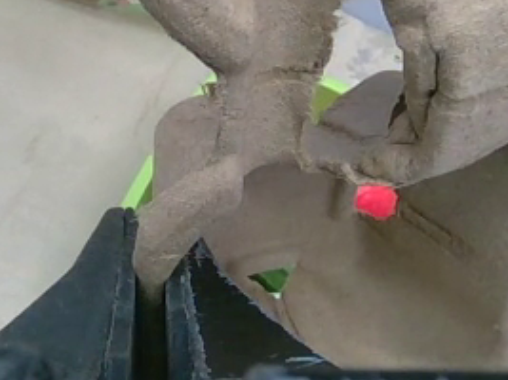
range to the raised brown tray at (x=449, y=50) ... 9.7 cm
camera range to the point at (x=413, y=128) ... 11.1 cm
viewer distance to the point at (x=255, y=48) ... 9.6 cm
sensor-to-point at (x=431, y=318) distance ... 16.5 cm
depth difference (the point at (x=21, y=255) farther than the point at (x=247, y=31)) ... 37.6 cm
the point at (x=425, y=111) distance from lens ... 10.7 cm
